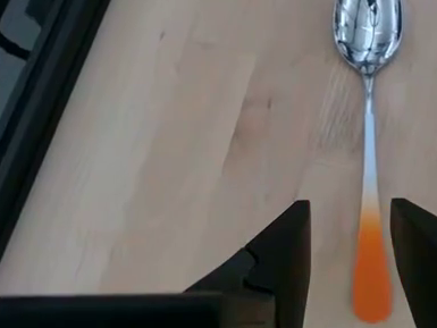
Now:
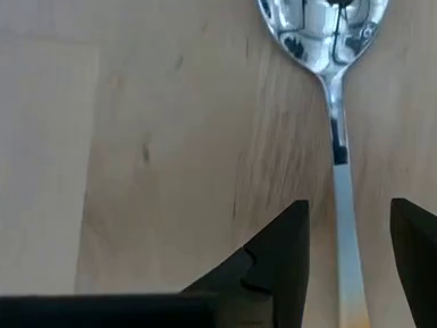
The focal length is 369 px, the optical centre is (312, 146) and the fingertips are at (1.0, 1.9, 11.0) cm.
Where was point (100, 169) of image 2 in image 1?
[246, 111]
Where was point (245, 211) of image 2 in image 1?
[315, 141]
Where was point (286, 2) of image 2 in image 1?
[346, 26]
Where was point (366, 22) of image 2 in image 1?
[386, 42]
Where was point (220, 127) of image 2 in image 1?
[308, 96]
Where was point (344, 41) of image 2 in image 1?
[374, 53]
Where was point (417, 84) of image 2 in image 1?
[417, 84]
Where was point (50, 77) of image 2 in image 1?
[230, 67]
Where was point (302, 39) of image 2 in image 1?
[352, 49]
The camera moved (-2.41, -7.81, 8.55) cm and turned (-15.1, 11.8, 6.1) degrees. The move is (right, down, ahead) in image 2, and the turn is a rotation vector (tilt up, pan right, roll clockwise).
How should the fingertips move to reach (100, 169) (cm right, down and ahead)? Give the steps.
In image 1: (246, 111)
Lens distortion: small
Corrected for the turn = (246, 111) rotated by (15.1, -11.8, -6.1) degrees = (147, 15)
Disparity in y = 15 - 169 = -154 px
Pixels from centre = 15 - 146 = -131 px
Depth = (focal length * move down - pixels from centre * move ahead) / disparity = (369 * (-7.81) - (-131) * 8.55) / (-154) = (-2881.89 - (-1120.05)) / (-154) = -1761.84 / (-154) = 11.4 cm
Right of the camera = (x - centre x) * depth / focal length = (100 - 312) * 11.4 / 369 = -6.5 cm
Down from the camera = (y - centre y) * depth / focal length = (169 - 146) * 11.4 / 369 = 0.7 cm
Offset = (right, down, depth) - fingertips = (-6.5, 0.7, 11.4) - (1.0, 1.9, 11.0) = (-7.5, -1.2, 0.4) cm
Is that point where the fingertips would close? no
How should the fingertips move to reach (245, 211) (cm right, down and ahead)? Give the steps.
In image 1: (315, 141)
Lens distortion: small
Corrected for the turn = (315, 141) rotated by (15.1, -11.8, -6.1) degrees = (230, 44)
Disparity in y = 44 - 211 = -167 px
Pixels from centre = 44 - 146 = -102 px
Depth = (focal length * move down - pixels from centre * move ahead) / disparity = (369 * (-7.81) - (-102) * 8.55) / (-167) = (-2881.89 - (-872.1)) / (-167) = -2009.79 / (-167) = 12.0 cm
Right of the camera = (x - centre x) * depth / focal length = (245 - 312) * 12.0 / 369 = -2.2 cm
Down from the camera = (y - centre y) * depth / focal length = (211 - 146) * 12.0 / 369 = 2.1 cm
Offset = (right, down, depth) - fingertips = (-2.2, 2.1, 12.0) - (1.0, 1.9, 11.0) = (-3.2, 0.2, 1.0) cm
Is that point where the fingertips would close? maybe
